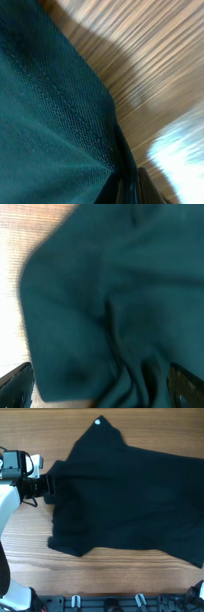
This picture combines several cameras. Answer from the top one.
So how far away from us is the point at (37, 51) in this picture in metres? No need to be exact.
0.08 meters
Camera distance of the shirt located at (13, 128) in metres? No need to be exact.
0.11 meters
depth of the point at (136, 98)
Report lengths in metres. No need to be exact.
0.09 meters
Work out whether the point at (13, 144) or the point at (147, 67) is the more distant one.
the point at (13, 144)
